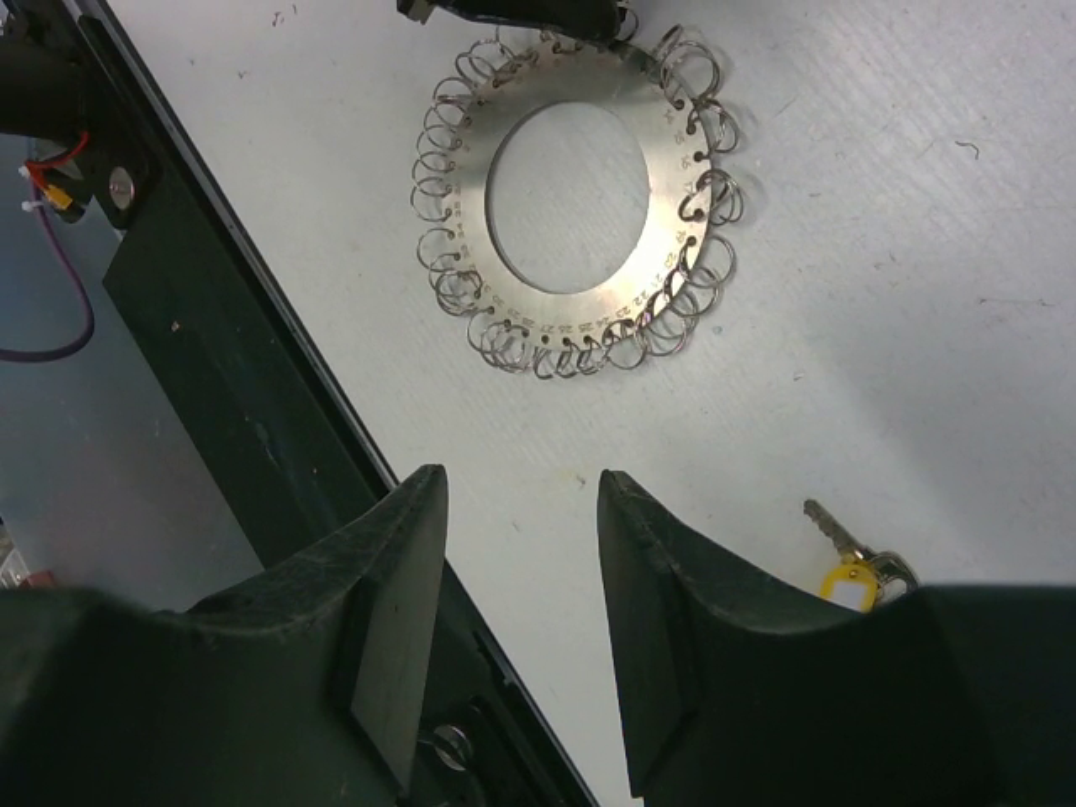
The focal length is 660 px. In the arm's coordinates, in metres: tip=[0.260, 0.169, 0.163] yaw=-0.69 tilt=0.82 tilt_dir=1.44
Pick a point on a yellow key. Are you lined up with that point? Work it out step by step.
Yellow key: at (849, 587)
Going straight down, the gripper lands at: (714, 380)
Gap right in the image ≈ 0.063 m
Gap up in the image ≈ -0.078 m
Image right, in the arm's axes = (cos(yaw), sin(yaw)) = (cos(-0.69), sin(-0.69)) = (0.771, -0.637)
Image up, in the arm's axes = (-sin(yaw), cos(yaw)) = (0.637, 0.771)
Move = gap right * image right + gap up * image up = 0.063 * (0.771, -0.637) + (-0.078) * (0.637, 0.771) = (-0.001, -0.100) m
New position = tip + move = (0.260, 0.169) + (-0.001, -0.100) = (0.259, 0.069) m
Length of the move = sqrt((-0.001)^2 + (-0.100)^2) = 0.100 m
Lined up (within 0.02 m)? 0.100 >= 0.02, so no
